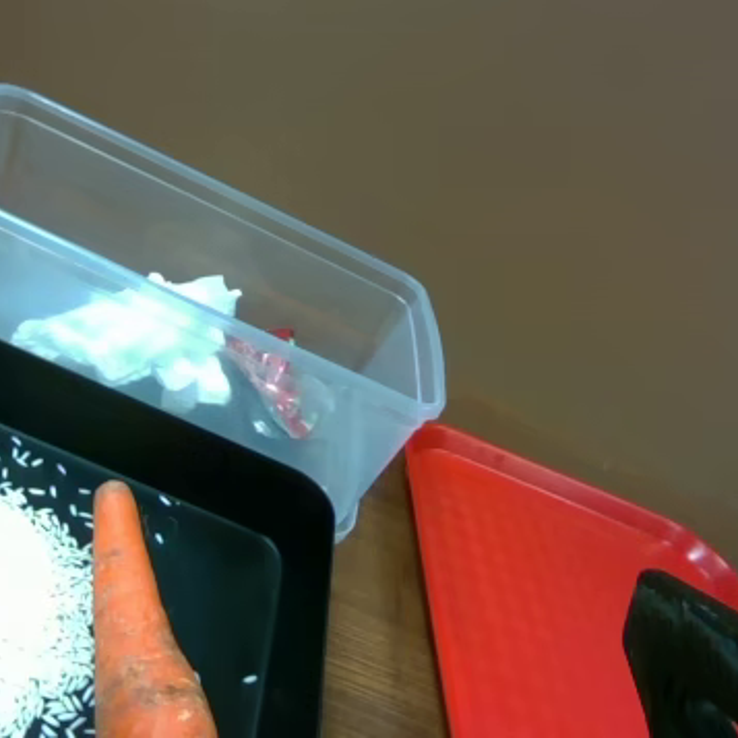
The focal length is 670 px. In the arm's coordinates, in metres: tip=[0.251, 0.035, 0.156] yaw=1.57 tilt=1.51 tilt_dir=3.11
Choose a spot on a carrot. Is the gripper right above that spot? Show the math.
Carrot: pixel (151, 705)
Where the gripper would land: below the picture
Offset right in the picture ≈ 0.008 m
Offset up in the picture ≈ 0.065 m
Picture right, in the arm's axes = (cos(yaw), sin(yaw)) = (cos(1.57), sin(1.57)) = (0.001, 1.000)
Picture up, in the arm's axes = (-sin(yaw), cos(yaw)) = (-1.000, 0.001)
Move = offset right × picture right + offset up × picture up = 0.008 × (0.001, 1.000) + 0.065 × (-1.000, 0.001) = (-0.065, 0.008) m
Target = tip + move = (0.251, 0.035) + (-0.065, 0.008) = (0.186, 0.043) m
Distance to move = √((-0.065)² + 0.008²) = 0.065 m
Lined up (within 0.02 m)? 0.065 ≥ 0.02, so no
